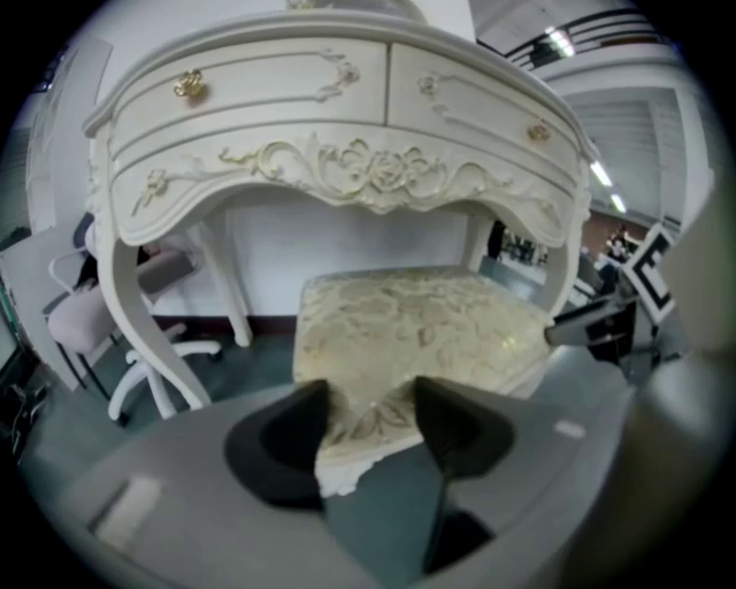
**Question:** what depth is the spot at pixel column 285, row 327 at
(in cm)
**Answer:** 68.5 cm

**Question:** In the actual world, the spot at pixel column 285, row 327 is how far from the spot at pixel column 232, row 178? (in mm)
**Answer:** 658 mm

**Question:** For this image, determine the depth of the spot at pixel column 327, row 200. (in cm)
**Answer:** 15.7 cm

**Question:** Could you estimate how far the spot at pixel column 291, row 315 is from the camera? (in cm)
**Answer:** 67.0 cm

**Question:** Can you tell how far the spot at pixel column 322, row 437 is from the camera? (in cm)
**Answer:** 7.9 cm

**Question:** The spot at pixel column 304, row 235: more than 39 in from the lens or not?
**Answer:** no

